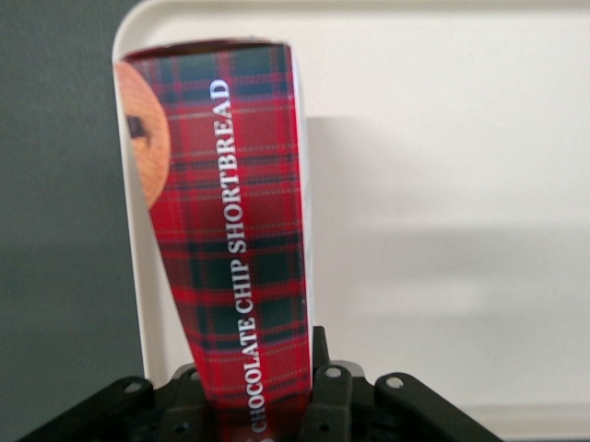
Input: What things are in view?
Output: A red plaid shortbread box, a white tray, a dark grey surface and a black gripper are in view.
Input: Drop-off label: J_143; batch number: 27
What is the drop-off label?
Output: The drop-off label is J_143.
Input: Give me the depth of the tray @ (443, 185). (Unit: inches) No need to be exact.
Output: 9 in
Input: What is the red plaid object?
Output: A box of chocolate chip shortbread
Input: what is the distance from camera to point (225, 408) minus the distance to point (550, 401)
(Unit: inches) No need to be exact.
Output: -6 in
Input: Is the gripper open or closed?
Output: Partly open, around the box
